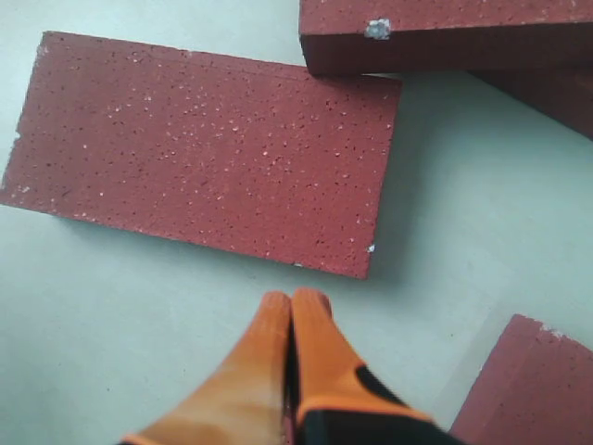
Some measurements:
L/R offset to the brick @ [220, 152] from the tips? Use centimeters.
4.2 centimeters left
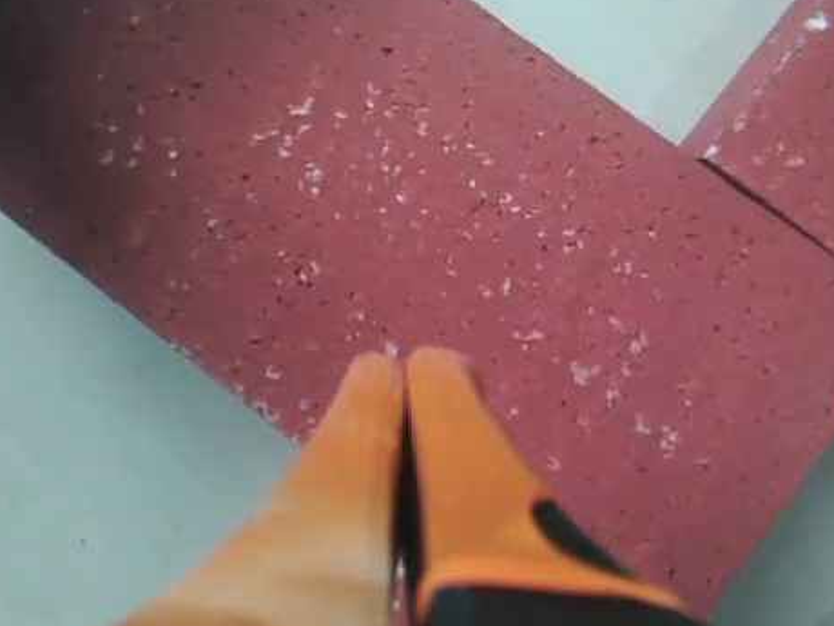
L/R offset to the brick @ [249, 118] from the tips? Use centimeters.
4.1 centimeters left
